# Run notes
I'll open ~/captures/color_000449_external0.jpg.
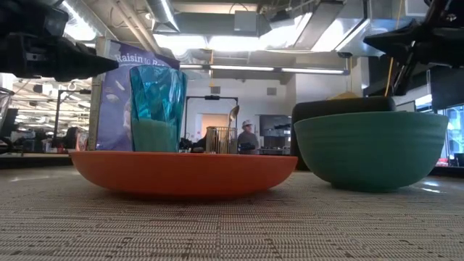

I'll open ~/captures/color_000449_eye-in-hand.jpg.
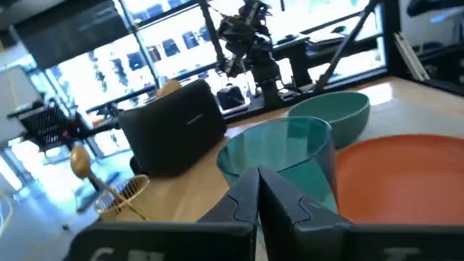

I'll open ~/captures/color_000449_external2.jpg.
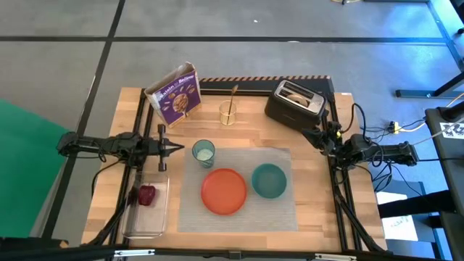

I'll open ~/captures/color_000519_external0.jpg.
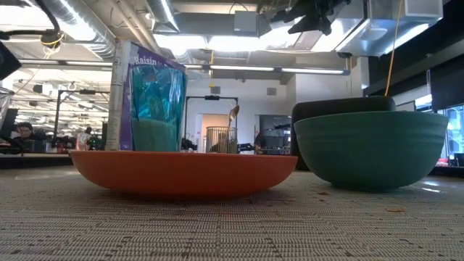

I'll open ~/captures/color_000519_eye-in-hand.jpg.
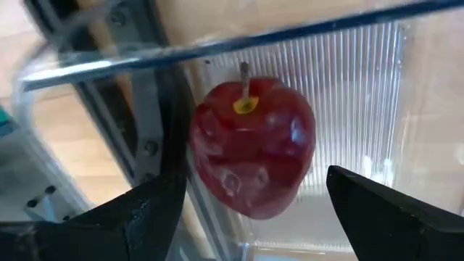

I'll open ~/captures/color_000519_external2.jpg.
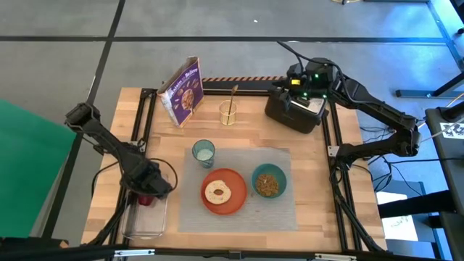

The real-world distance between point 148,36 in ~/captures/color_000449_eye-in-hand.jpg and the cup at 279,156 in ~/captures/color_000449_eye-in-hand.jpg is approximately 341 cm.
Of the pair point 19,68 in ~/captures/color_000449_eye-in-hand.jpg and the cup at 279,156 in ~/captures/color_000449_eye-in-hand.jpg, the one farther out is point 19,68 in ~/captures/color_000449_eye-in-hand.jpg.
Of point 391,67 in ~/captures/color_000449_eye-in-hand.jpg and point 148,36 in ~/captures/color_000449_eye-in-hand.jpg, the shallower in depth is point 391,67 in ~/captures/color_000449_eye-in-hand.jpg.
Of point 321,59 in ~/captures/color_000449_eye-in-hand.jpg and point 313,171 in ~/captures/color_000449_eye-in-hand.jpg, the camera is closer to point 313,171 in ~/captures/color_000449_eye-in-hand.jpg.
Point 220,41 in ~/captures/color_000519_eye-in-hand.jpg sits 15 cm from the camera.
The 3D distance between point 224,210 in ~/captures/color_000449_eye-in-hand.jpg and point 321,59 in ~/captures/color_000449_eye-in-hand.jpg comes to 114 cm.
